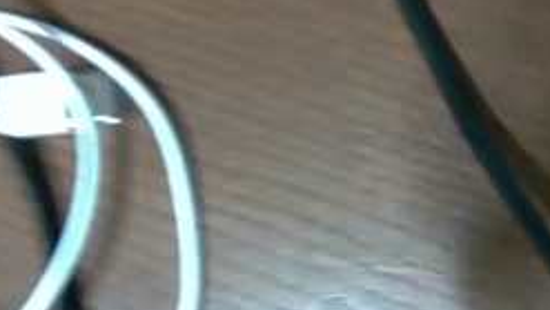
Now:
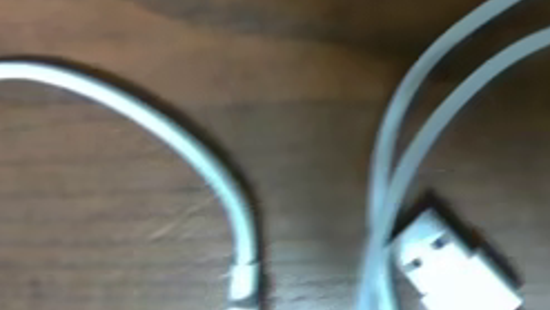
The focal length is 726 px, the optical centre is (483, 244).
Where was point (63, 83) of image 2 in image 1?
out of view
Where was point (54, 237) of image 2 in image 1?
out of view
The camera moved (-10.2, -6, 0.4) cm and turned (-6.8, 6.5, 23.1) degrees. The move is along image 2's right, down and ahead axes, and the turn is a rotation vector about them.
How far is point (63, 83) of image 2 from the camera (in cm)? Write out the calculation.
In image 1: out of view, so can't triangulate
Depth ~ 13.9 cm
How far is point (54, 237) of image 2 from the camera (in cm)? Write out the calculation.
In image 1: out of view, so can't triangulate
Depth ~ 14.6 cm
